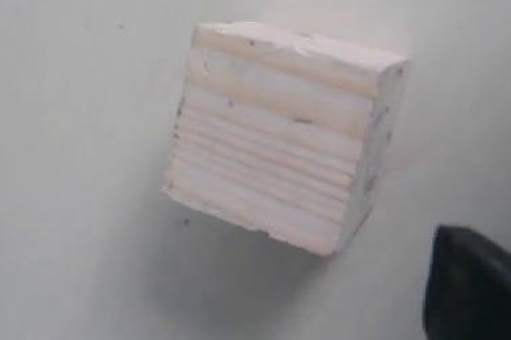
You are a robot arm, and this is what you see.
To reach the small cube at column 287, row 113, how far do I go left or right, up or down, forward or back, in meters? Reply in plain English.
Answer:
Using the gripper's own axes, the move from the fingertips to the small cube at column 287, row 113 is 0.020 meters to the right, 0.010 meters up and 0.050 meters forward.
